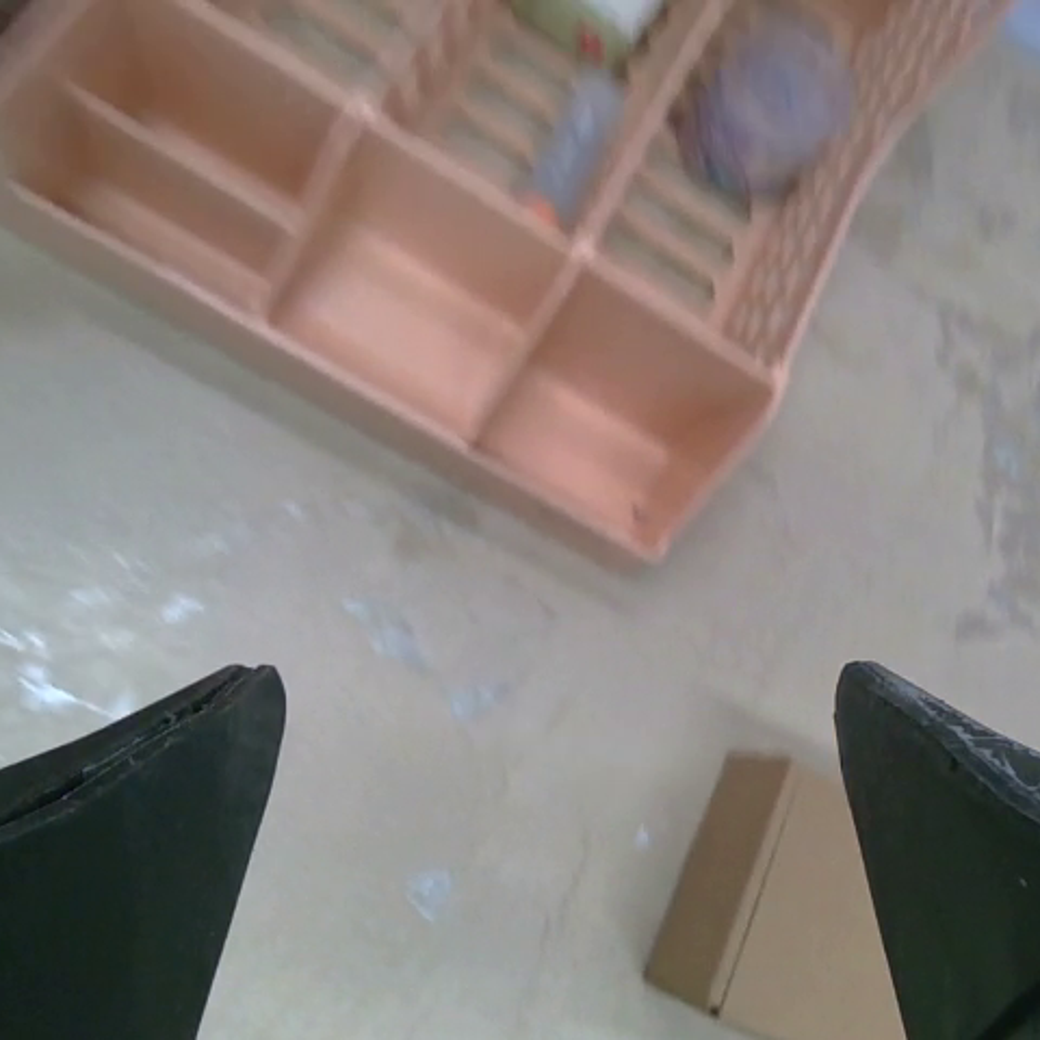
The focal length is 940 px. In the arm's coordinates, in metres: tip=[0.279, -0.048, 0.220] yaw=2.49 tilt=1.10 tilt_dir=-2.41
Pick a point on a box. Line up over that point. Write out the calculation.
Box: pixel (763, 958)
Going straight down, the gripper lands at: (375, 721)
Gap right in the picture ~ 0.126 m
Gap up in the picture ~ -0.078 m
Picture right, in the arm's axes = (cos(yaw), sin(yaw)) = (cos(2.49), sin(2.49)) = (-0.795, 0.606)
Picture up, in the arm's axes = (-sin(yaw), cos(yaw)) = (-0.606, -0.795)
Move = gap right * picture right + gap up * picture up = 0.126 * (-0.795, 0.606) + (-0.078) * (-0.606, -0.795) = (-0.053, 0.138) m
New position = tip + move = (0.279, -0.048) + (-0.053, 0.138) = (0.226, 0.090) m
Distance to move = sqrt((-0.053)**2 + 0.138**2) = 0.148 m
Lined up to begin with (within 0.02 m)? 0.148 >= 0.02, so no
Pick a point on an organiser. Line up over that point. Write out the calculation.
Organiser: pixel (254, 152)
Going straight down, the gripper lands at: (375, 721)
Gap right in the picture ~ -0.059 m
Gap up in the picture ~ 0.191 m
Picture right, in the arm's axes = (cos(yaw), sin(yaw)) = (cos(2.49), sin(2.49)) = (-0.795, 0.606)
Picture up, in the arm's axes = (-sin(yaw), cos(yaw)) = (-0.606, -0.795)
Move = gap right * picture right + gap up * picture up = -0.059 * (-0.795, 0.606) + 0.191 * (-0.606, -0.795) = (-0.069, -0.188) m
New position = tip + move = (0.279, -0.048) + (-0.069, -0.188) = (0.210, -0.236) m
Distance to move = sqrt((-0.069)**2 + (-0.188)**2) = 0.200 m
Lined up to begin with (within 0.02 m)? 0.200 >= 0.02, so no
